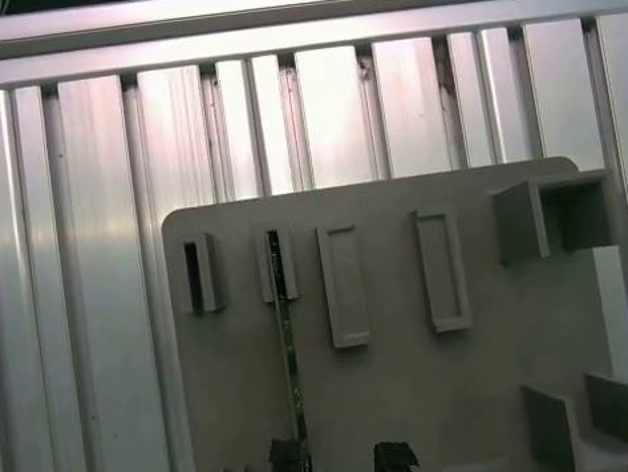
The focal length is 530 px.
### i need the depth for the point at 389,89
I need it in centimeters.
Around 27.0 centimeters.

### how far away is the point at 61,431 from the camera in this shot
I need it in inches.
The point at 61,431 sits about 9.7 inches away.

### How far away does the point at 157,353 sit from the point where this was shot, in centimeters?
Roughly 25.3 centimeters.

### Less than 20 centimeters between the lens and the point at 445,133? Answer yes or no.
no

